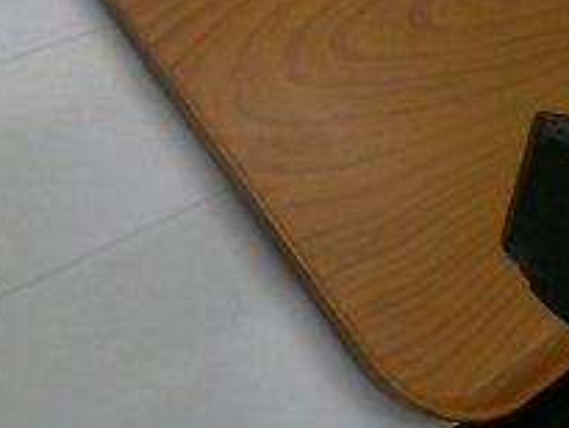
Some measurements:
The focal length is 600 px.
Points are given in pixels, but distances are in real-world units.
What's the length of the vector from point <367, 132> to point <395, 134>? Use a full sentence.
The real-world distance between point <367, 132> and point <395, 134> is approximately 0.5 inches.
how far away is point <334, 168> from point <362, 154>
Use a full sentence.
The direct distance between point <362, 154> and point <334, 168> works out to 0.6 inches.
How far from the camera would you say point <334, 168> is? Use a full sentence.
Relative to the camera, point <334, 168> sits at a depth of 9.4 inches.
